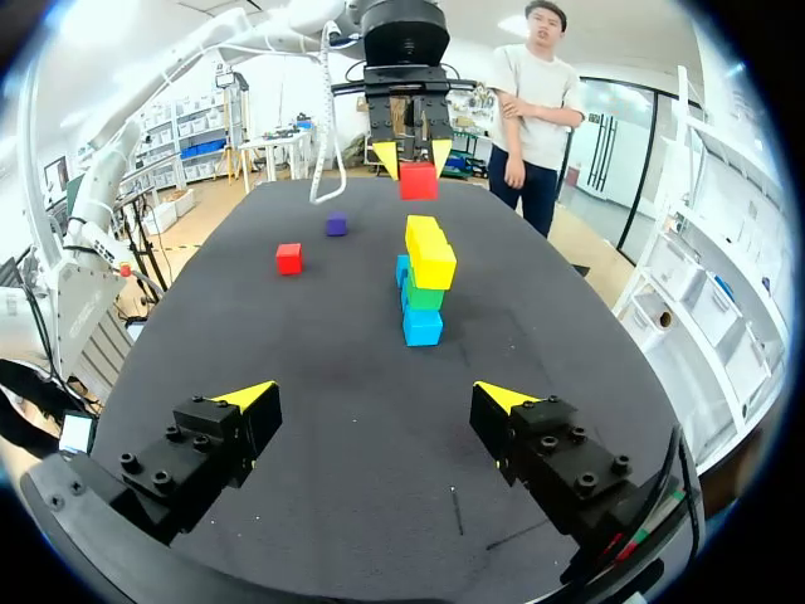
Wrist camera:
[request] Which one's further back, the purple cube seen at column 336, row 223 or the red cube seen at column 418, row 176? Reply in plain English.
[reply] From the camera's viewpoint, the farther of the purple cube seen at column 336, row 223 and the red cube seen at column 418, row 176 is the purple cube.
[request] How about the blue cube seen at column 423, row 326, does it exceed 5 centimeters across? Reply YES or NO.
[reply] NO.
